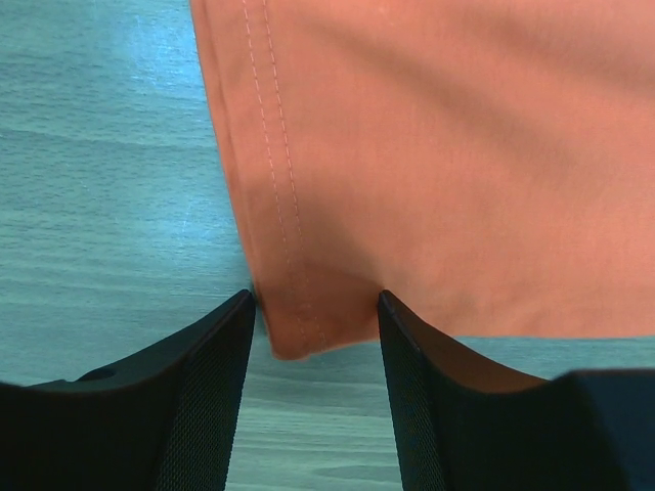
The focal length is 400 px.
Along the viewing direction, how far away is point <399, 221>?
13.9 centimeters
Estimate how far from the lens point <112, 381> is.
7.0 centimeters
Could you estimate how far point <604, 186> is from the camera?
13.4 centimeters
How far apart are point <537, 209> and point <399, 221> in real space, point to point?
4.8 centimeters
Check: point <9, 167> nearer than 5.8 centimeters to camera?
No
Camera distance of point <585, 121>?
12.7 centimeters
